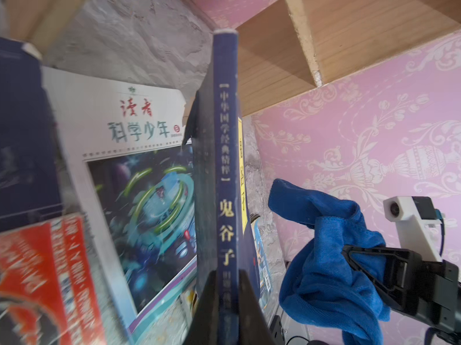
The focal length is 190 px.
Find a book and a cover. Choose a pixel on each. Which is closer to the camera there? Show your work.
Book: pixel (25, 296), depth ≈ 13.2 cm
Cover: pixel (119, 121), depth ≈ 22.8 cm
Depths: 13.2 < 22.8
Closer to the camera: book
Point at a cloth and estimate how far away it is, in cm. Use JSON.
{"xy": [328, 295], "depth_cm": 21.8}
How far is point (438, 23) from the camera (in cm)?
30.9
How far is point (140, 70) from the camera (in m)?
0.28
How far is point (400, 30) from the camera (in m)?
0.33
